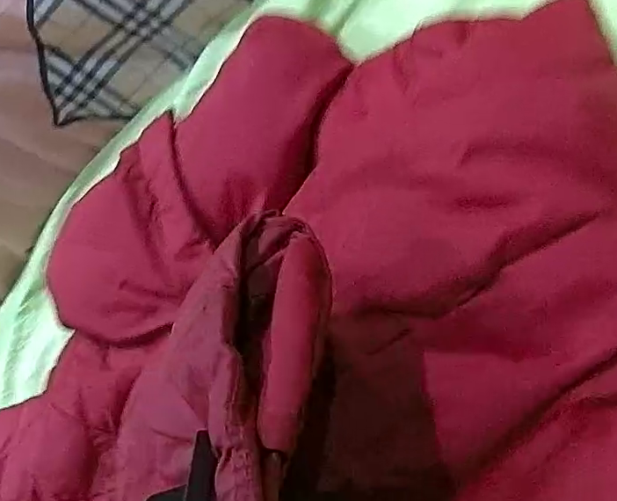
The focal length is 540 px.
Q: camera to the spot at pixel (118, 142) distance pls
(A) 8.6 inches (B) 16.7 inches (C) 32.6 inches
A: B
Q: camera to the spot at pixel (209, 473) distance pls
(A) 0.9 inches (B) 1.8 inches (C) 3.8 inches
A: C
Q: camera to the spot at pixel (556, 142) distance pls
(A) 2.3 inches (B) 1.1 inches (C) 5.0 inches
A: C
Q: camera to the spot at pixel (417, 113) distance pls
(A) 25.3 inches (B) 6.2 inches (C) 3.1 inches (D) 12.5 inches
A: B
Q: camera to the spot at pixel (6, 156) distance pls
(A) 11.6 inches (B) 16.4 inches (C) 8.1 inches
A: B
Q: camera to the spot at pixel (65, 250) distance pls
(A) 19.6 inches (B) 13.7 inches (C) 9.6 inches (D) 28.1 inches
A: B
